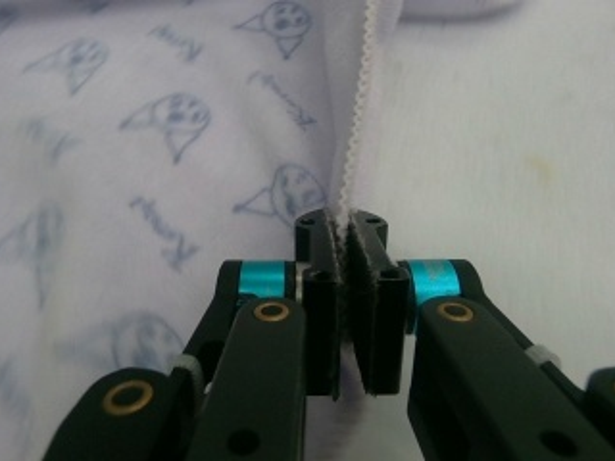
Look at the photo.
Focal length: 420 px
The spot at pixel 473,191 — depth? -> 0.126 m
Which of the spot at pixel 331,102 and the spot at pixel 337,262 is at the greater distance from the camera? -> the spot at pixel 331,102
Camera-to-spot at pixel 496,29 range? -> 0.159 m
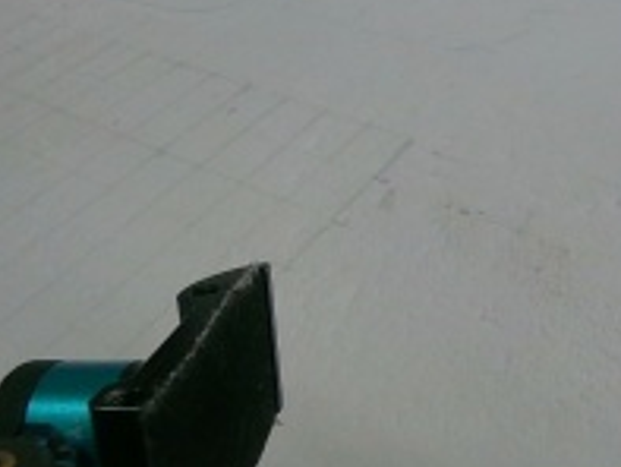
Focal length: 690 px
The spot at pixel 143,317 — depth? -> 0.207 m
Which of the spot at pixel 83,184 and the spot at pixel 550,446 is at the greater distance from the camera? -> the spot at pixel 83,184
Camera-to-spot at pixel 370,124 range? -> 0.258 m
